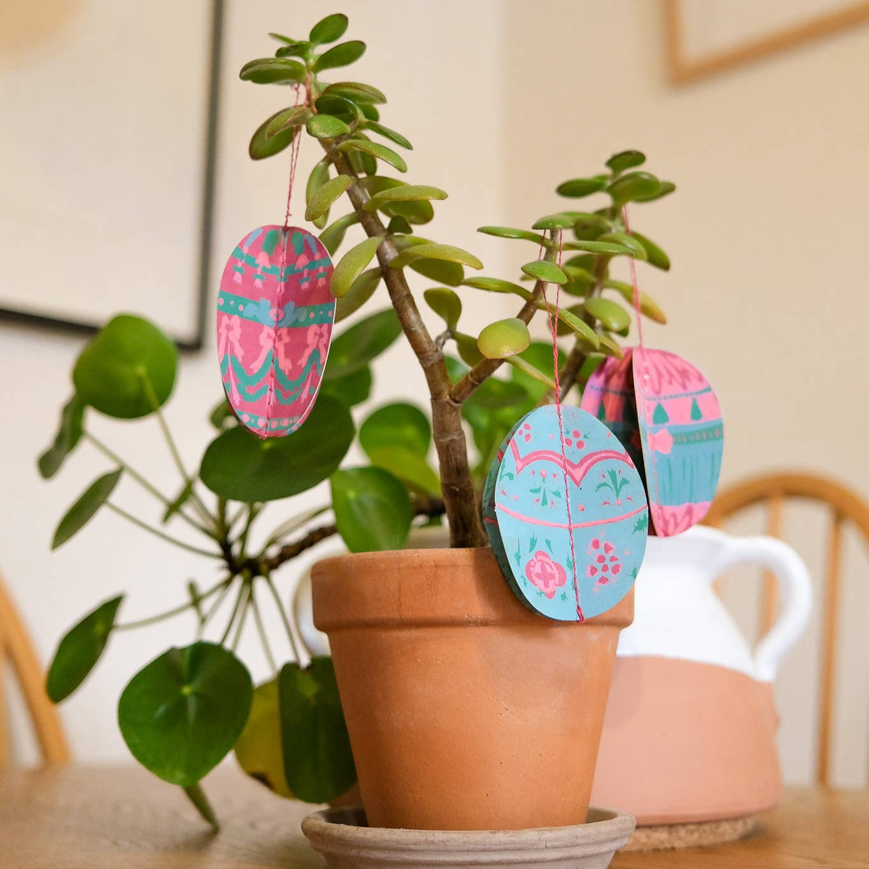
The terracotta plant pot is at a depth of 0.58m.
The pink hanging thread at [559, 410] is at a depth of 0.59m.
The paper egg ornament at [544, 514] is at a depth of 0.58m.
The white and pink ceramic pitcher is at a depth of 0.70m.
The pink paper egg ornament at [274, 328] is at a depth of 0.62m.
